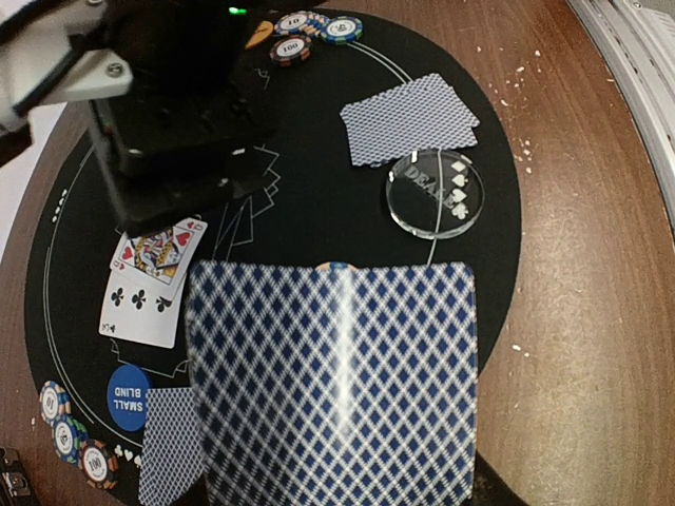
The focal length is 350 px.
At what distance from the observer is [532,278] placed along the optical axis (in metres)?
0.185

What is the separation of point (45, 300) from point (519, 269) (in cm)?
40.7

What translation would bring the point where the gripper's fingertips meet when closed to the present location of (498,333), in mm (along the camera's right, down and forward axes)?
(81, -15, 85)

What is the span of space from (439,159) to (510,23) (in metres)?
0.192

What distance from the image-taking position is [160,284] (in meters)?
0.234

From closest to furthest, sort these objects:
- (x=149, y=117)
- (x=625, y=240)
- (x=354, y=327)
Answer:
(x=354, y=327) < (x=149, y=117) < (x=625, y=240)

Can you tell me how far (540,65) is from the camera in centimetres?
23.5

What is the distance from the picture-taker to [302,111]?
10.21 inches

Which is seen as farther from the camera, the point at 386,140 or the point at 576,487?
the point at 386,140

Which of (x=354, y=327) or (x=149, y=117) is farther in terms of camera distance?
(x=149, y=117)

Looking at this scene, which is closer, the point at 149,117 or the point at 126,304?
the point at 149,117

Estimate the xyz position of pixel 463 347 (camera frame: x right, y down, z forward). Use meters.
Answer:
(0.023, 0.017, 0.067)

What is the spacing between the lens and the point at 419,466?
0.203ft

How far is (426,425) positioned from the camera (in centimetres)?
6.3

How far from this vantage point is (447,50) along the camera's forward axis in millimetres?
258

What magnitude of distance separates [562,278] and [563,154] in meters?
0.090

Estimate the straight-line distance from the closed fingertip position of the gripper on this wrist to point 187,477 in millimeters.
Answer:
158

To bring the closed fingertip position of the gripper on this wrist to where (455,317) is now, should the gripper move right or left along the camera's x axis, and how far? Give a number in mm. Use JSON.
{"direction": "right", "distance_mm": 20}

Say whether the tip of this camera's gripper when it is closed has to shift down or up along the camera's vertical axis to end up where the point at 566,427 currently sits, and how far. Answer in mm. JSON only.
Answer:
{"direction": "down", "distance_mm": 36}

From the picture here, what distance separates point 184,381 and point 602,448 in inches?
10.13

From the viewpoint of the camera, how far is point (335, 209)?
0.731 ft

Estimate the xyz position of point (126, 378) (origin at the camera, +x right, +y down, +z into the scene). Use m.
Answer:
(-0.159, 0.083, 0.213)

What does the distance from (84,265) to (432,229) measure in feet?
0.968

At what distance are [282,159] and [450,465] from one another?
0.228 metres

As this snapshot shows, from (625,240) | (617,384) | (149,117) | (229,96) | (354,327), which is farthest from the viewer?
(625,240)

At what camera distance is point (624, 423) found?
0.145 m

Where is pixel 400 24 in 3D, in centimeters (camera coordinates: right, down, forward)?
(5.0, -22.5, 28.1)
